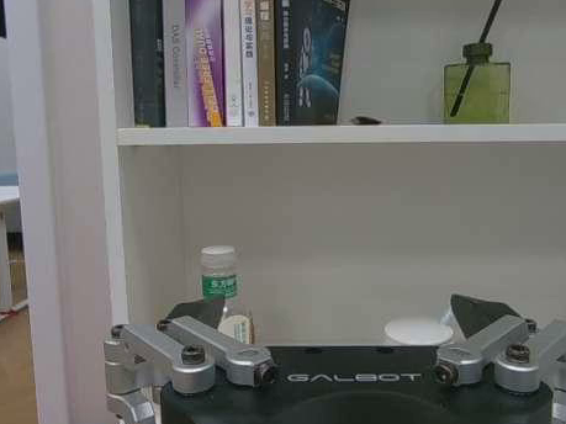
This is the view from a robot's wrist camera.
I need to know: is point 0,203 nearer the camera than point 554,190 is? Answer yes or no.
no
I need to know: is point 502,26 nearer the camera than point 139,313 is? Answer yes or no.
no
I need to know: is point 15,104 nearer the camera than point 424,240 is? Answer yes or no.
yes
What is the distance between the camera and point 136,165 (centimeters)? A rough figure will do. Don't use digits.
fifty-nine centimetres
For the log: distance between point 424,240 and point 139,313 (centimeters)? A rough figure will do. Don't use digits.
forty-four centimetres
